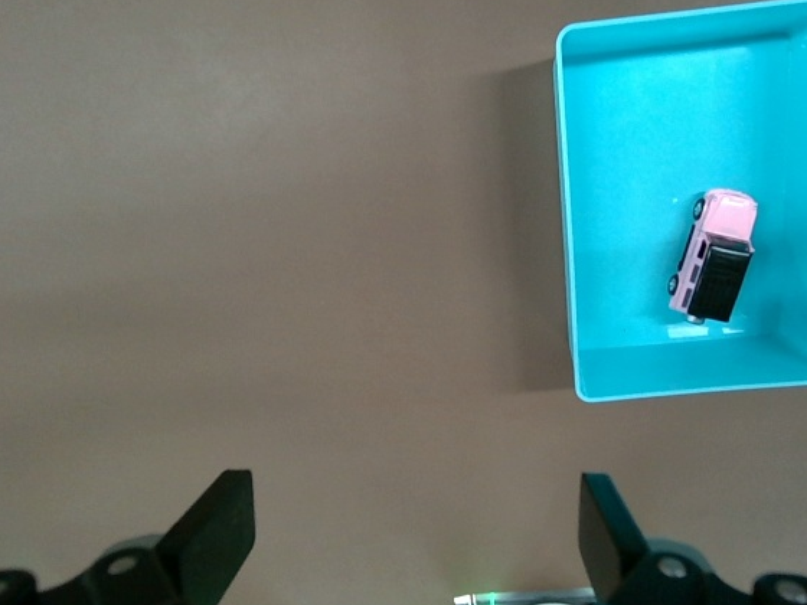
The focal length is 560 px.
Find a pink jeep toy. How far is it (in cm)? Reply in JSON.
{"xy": [706, 281], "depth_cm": 48.9}
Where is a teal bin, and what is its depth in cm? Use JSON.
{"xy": [741, 97], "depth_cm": 48.4}
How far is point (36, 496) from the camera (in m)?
0.63
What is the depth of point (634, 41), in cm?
43.8
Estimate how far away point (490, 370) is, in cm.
56.0
